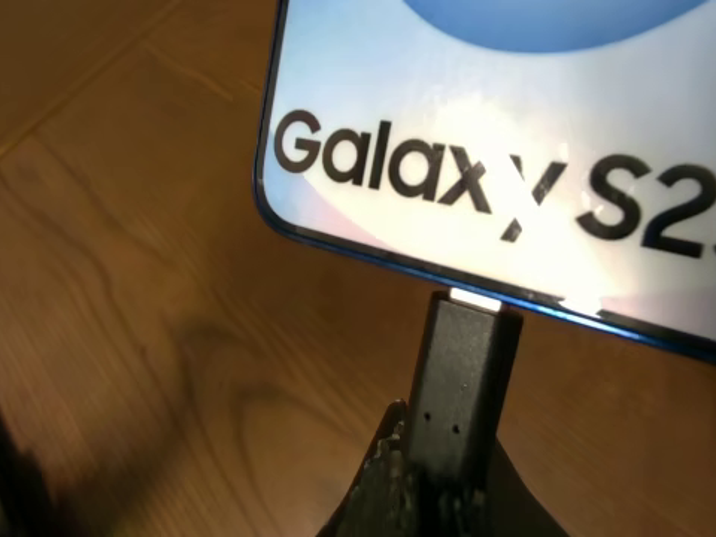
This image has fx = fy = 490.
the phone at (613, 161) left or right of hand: right
